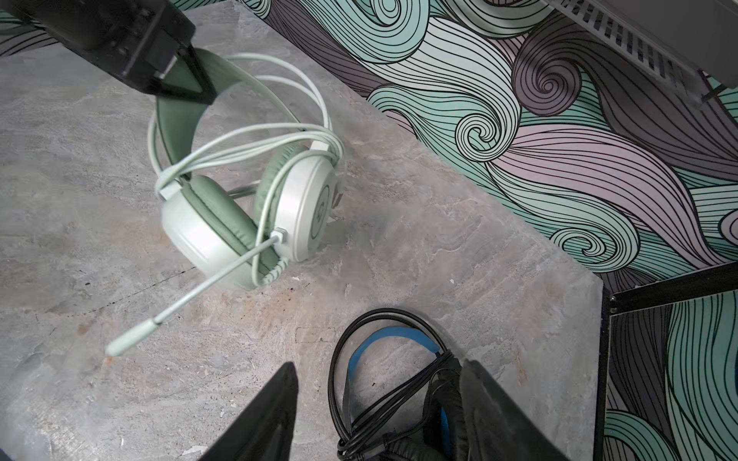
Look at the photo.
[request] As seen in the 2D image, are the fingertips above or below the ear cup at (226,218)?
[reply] below
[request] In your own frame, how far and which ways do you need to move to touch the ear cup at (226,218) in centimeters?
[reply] 11.6 left / 0.3 up / 12.2 forward
